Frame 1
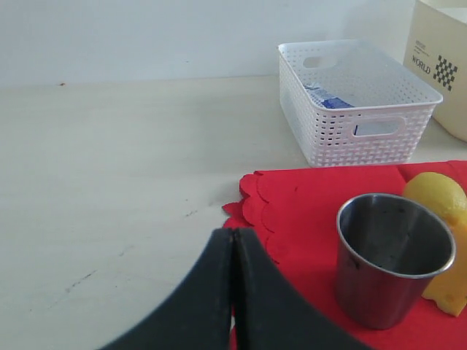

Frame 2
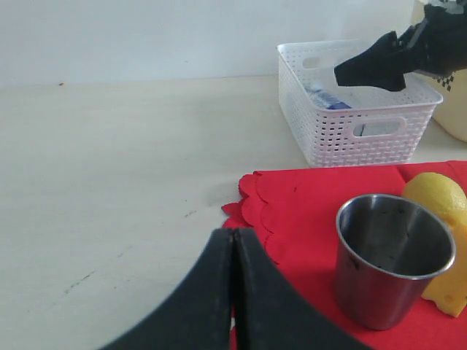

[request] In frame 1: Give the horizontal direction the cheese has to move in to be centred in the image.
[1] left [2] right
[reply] [1]
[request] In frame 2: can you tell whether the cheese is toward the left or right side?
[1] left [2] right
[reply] [2]
